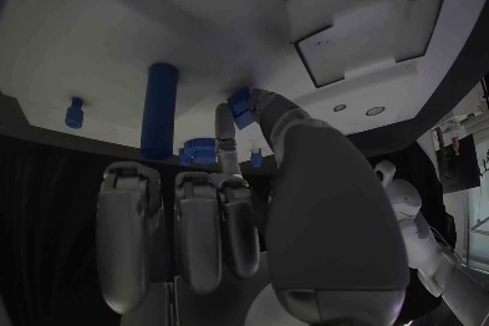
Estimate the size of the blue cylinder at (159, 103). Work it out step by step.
Real size ≈ 3.7 cm
Opposite edges: (155, 158), (162, 64)
Apparent size = √((162 − 155)² + (158 − 64)²) = 94 px
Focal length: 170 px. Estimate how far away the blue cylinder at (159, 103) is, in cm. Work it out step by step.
Distance = focal length × real size / apparent size = 170 × 3.7 / 94 = 6.7 cm
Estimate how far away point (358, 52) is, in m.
0.07
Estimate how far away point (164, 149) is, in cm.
6.9
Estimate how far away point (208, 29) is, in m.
0.07
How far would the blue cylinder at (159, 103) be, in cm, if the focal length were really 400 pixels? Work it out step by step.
Distance = focal length × real size / apparent size = 400 × 3.7 / 94 = 15.7 cm
